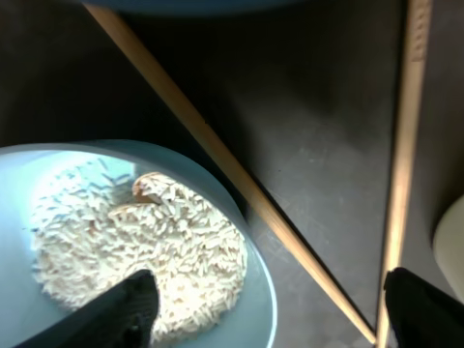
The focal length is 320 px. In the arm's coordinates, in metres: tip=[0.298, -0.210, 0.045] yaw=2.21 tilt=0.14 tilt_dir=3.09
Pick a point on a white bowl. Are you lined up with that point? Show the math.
White bowl: pixel (246, 261)
Going straight down, the gripper lands at: (257, 212)
Offset right in the picture ~ -0.004 m
Offset up in the picture ~ -0.024 m
Picture right, in the arm's axes = (cos(yaw), sin(yaw)) = (cos(2.21), sin(2.21)) = (-0.597, 0.803)
Picture up, in the arm's axes = (-sin(yaw), cos(yaw)) = (-0.803, -0.597)
Move = offset right * picture right + offset up * picture up = -0.004 * (-0.597, 0.803) + (-0.024) * (-0.803, -0.597) = (0.022, 0.011) m
Goal = tip + move = (0.298, -0.210) + (0.022, 0.011) = (0.320, -0.199) m
Length of the move = sqrt(0.022**2 + 0.011**2) = 0.025 m
Lined up (within 0.02 m)? 0.025 >= 0.02, so no
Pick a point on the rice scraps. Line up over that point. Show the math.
Rice scraps: pixel (141, 241)
Going straight down, the gripper lands at: (257, 212)
Offset right in the picture ~ -0.052 m
Offset up in the picture ~ -0.013 m
Picture right, in the arm's axes = (cos(yaw), sin(yaw)) = (cos(2.21), sin(2.21)) = (-0.597, 0.803)
Picture up, in the arm's axes = (-sin(yaw), cos(yaw)) = (-0.803, -0.597)
Move = offset right * picture right + offset up * picture up = -0.052 * (-0.597, 0.803) + (-0.013) * (-0.803, -0.597) = (0.041, -0.034) m
Goal = tip + move = (0.298, -0.210) + (0.041, -0.034) = (0.339, -0.244) m
Length of the move = sqrt(0.041**2 + (-0.034)**2) = 0.053 m
Lined up before moving (within 0.02 m)? 0.053 >= 0.02, so no
